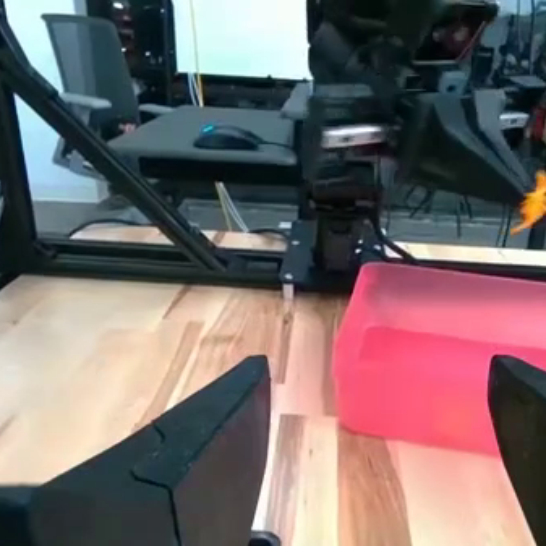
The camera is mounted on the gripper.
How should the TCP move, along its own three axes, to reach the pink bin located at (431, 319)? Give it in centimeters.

8.2cm right; 16.4cm down; 39.5cm forward.

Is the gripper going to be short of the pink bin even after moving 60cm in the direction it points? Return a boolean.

False

